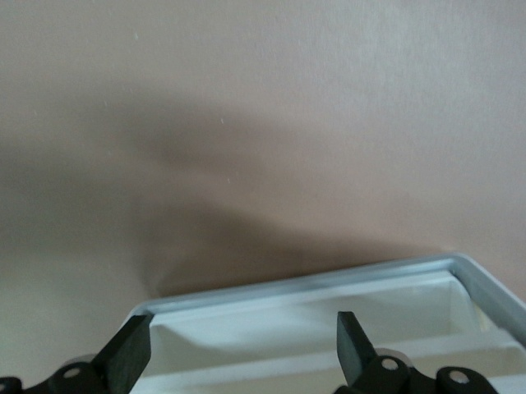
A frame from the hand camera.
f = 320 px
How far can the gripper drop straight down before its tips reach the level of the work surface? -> ~10 centimetres.
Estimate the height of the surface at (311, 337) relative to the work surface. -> ~3 centimetres.
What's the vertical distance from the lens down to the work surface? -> ~23 centimetres.
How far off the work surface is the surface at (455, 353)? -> ~9 centimetres.
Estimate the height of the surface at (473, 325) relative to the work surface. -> ~5 centimetres.
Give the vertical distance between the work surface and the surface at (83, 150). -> ~0 centimetres.
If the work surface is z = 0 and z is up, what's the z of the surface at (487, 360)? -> ~9 centimetres.
